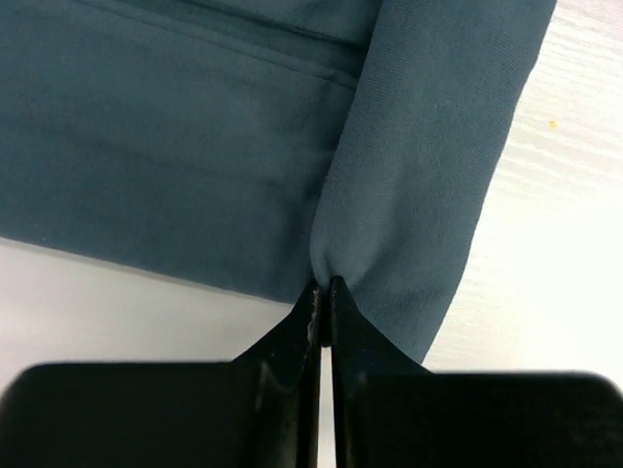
The camera is separated from the spot at (18, 192) by 152 millimetres.
The spot at (162, 158) appears at a camera distance of 150 millimetres.
The cloth at (411, 187) appears at a camera distance of 141 millimetres.
As the crow flies, the spot at (48, 236) to the cloth at (411, 187) is 129 millimetres.
The nearer to the camera, of the spot at (130, 174) and the spot at (489, 343), is the spot at (130, 174).
Looking at the spot at (39, 385) and the spot at (48, 236), the camera sits closer to the spot at (39, 385).
